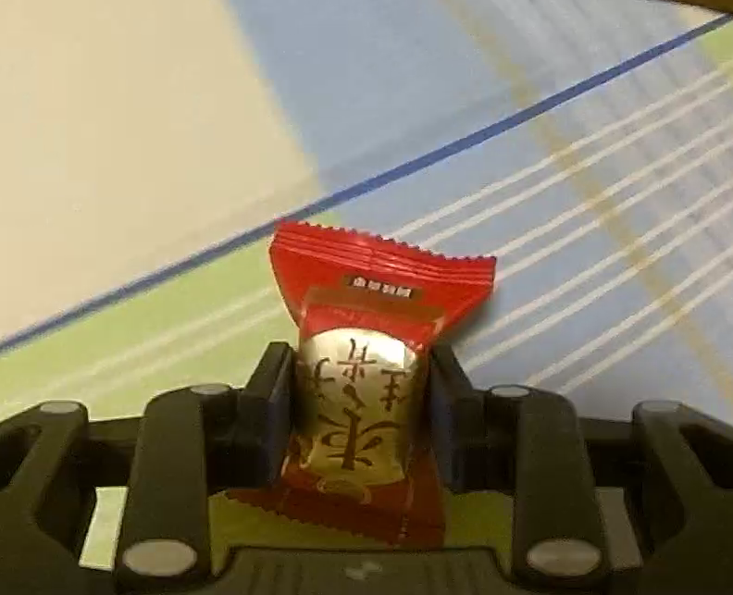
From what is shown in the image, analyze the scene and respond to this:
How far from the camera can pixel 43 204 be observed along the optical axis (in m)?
0.185

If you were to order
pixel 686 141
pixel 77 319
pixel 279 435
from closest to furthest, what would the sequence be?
pixel 279 435, pixel 77 319, pixel 686 141

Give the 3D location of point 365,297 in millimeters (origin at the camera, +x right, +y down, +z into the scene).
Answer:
(0, 0, 143)

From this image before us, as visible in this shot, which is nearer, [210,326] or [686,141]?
[210,326]

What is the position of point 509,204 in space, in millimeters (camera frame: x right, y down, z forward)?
(40, -25, 188)

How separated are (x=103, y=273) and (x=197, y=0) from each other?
10.0 centimetres

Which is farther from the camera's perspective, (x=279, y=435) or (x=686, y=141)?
(x=686, y=141)

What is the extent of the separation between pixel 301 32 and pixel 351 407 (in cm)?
12.9

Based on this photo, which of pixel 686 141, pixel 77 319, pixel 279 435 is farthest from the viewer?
pixel 686 141

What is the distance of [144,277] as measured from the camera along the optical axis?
7.03 inches

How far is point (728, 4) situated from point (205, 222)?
196mm

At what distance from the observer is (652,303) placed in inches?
6.98

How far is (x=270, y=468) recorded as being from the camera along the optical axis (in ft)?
0.358

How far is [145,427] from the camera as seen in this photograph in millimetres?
91

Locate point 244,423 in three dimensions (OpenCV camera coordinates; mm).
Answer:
(-19, 20, 108)

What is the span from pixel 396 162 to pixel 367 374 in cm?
7.9

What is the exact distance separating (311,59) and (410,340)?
109 mm

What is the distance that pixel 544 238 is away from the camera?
0.185m

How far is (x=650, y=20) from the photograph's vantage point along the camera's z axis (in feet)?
0.693

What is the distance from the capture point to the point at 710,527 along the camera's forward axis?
0.213 feet

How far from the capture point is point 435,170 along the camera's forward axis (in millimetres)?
191

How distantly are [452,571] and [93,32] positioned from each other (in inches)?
8.24
